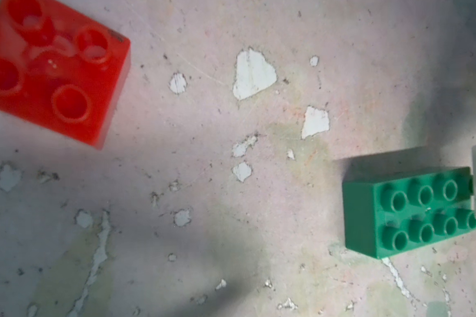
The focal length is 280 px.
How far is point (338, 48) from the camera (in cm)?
12.5
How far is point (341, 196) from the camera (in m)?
0.13
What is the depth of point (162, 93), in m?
0.10
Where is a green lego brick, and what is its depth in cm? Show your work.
Location: (405, 212)
Opposite edges: (403, 173), (413, 248)
Apparent size = sqrt((413 - 403)**2 + (248 - 173)**2) = 76 px
Physical size ~ 3.2 cm
Distance = focal length * physical size / apparent size = 280 * 3.2 / 76 = 11.8 cm
